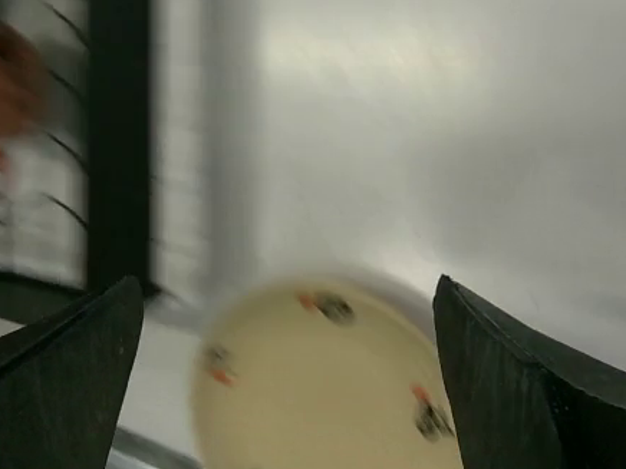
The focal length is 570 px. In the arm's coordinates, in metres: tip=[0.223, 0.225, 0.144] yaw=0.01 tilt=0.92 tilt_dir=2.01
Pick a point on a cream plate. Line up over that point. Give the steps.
Cream plate: pixel (330, 430)
Where the gripper would land: (430, 247)
Error right in the picture ~ -0.049 m
Error up in the picture ~ -0.098 m
Picture right, in the arm's axes = (cos(yaw), sin(yaw)) = (cos(0.01), sin(0.01)) = (1.000, 0.010)
Picture up, in the arm's axes = (-sin(yaw), cos(yaw)) = (-0.010, 1.000)
Move = error right * picture right + error up * picture up = -0.049 * (1.000, 0.010) + (-0.098) * (-0.010, 1.000) = (-0.048, -0.098) m
Target = tip + move = (0.223, 0.225) + (-0.048, -0.098) = (0.175, 0.127) m
Distance to move = sqrt((-0.048)**2 + (-0.098)**2) = 0.109 m
Lined up before moving (within 0.02 m)? 0.109 >= 0.02, so no
